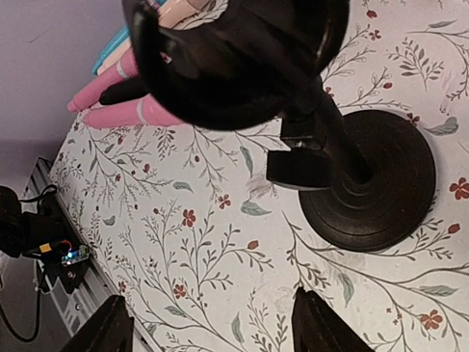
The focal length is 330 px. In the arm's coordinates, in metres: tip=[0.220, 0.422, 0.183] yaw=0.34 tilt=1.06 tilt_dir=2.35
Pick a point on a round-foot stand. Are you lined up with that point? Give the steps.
Round-foot stand: at (370, 216)
Where the gripper would land if it went straight down: (349, 289)
Offset right in the picture ≈ 0.025 m
Offset up in the picture ≈ 0.050 m
Picture right, in the arm's axes = (cos(yaw), sin(yaw)) = (cos(0.34), sin(0.34)) = (0.943, 0.333)
Picture up, in the arm's axes = (-sin(yaw), cos(yaw)) = (-0.333, 0.943)
Move = offset right · picture right + offset up · picture up = 0.025 · (0.943, 0.333) + 0.050 · (-0.333, 0.943) = (0.007, 0.055) m
New position = tip + move = (0.220, 0.422) + (0.007, 0.055) = (0.227, 0.477) m
Distance to move = √(0.007² + 0.055²) = 0.055 m
Lined up (within 0.02 m)? 0.055 ≥ 0.02, so no
